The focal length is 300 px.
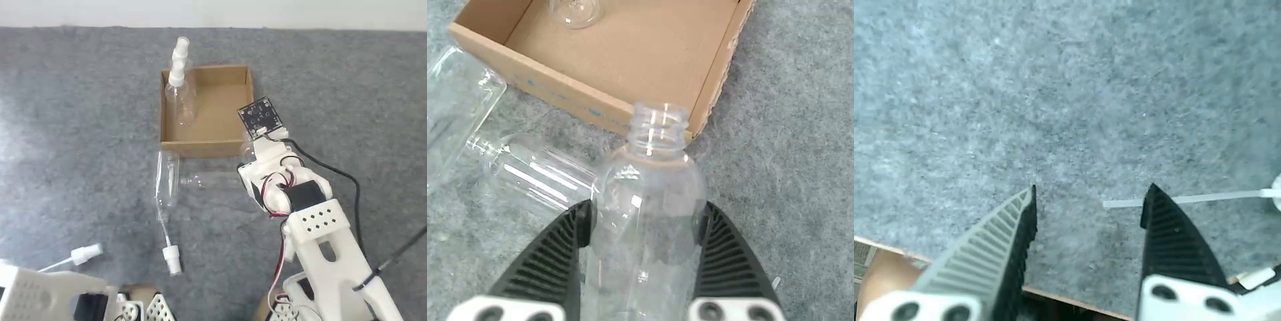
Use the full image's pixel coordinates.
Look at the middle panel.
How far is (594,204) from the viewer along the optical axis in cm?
13.6

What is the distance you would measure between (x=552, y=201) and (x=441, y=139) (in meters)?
0.09

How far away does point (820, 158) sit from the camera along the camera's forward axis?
251mm

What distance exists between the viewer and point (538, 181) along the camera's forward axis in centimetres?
22.1

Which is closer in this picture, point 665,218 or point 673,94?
point 665,218

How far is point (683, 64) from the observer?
0.25 metres

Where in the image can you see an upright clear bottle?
(650,181)

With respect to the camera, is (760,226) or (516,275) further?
(760,226)

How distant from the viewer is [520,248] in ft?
0.66

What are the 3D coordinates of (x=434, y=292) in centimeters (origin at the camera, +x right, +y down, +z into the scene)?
(-13.4, 8.3, 18.8)

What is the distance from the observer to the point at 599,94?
0.613 feet

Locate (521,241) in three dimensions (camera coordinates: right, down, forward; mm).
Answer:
(-85, 54, 205)

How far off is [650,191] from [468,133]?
0.516 feet

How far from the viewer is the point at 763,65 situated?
268mm

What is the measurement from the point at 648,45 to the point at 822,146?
0.17 metres

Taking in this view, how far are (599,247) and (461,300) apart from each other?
11.9cm

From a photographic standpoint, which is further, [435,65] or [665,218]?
[435,65]

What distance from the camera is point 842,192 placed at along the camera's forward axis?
0.814 feet
